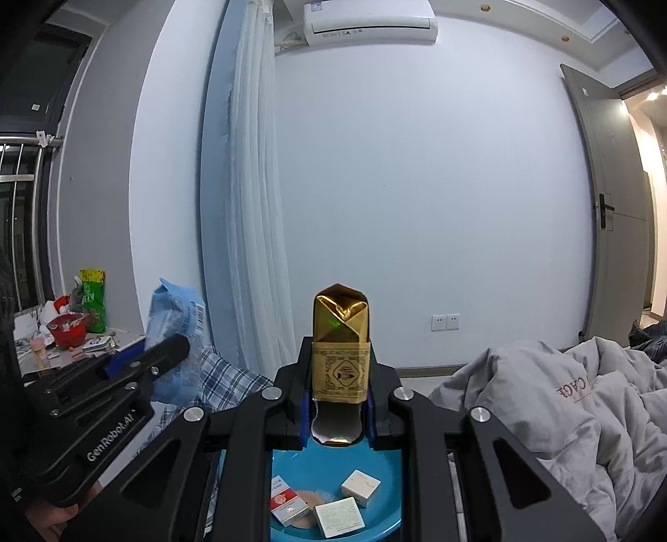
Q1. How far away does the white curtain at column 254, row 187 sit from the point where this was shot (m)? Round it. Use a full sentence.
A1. Relative to the camera, the white curtain at column 254, row 187 sits at a depth of 0.81 metres.

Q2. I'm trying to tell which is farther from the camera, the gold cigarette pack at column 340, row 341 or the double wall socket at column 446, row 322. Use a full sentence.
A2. Between the double wall socket at column 446, row 322 and the gold cigarette pack at column 340, row 341, the one that lies farther from the camera is the double wall socket.

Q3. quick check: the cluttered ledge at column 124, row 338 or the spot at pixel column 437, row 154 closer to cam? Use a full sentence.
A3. In the depth comparison of the cluttered ledge at column 124, row 338 and the spot at pixel column 437, row 154, the closer one is the cluttered ledge at column 124, row 338.

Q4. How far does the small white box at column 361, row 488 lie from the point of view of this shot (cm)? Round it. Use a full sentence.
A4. The small white box at column 361, row 488 is at a depth of 30 centimetres.

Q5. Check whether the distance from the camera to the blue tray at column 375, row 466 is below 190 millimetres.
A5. No

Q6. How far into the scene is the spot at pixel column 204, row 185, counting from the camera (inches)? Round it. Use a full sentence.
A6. The spot at pixel column 204, row 185 lies at roughly 31 inches from the camera.

